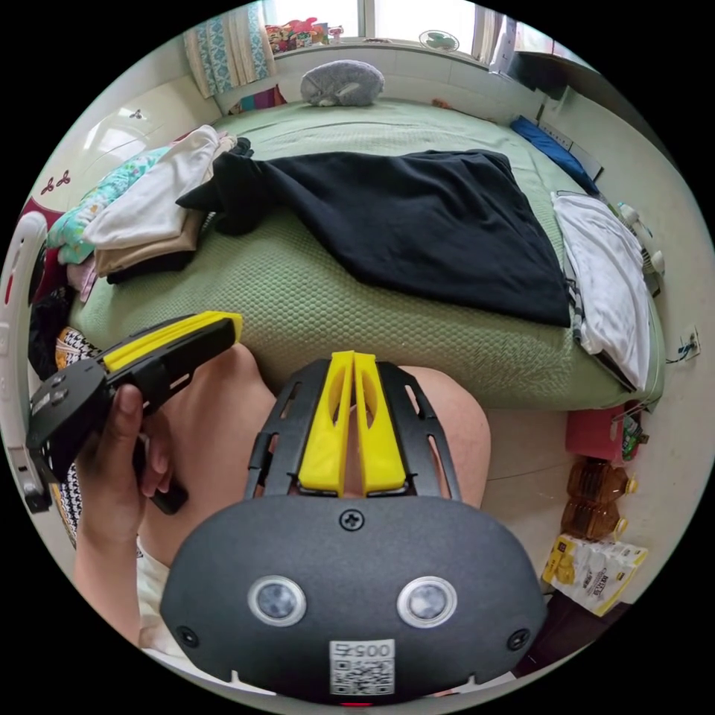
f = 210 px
the spot at column 318, row 290 depth: 20.3 cm.
lens-to-spot at column 343, row 241 distance: 19.7 cm.
the spot at column 410, row 240 observed depth: 19.5 cm.
distance camera to the spot at column 464, row 223: 20.3 cm.
